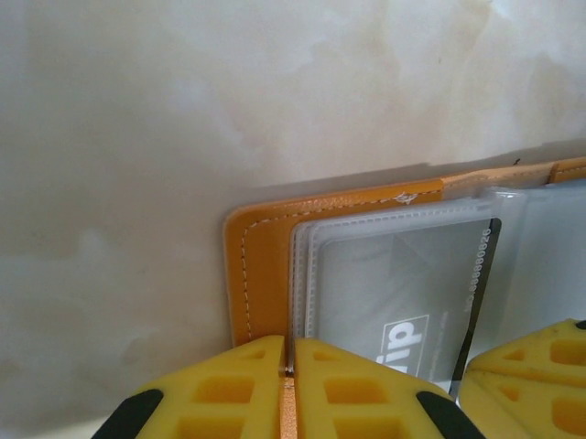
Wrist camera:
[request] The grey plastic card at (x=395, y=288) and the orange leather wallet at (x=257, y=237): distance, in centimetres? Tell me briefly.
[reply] I'd say 4.3 cm.
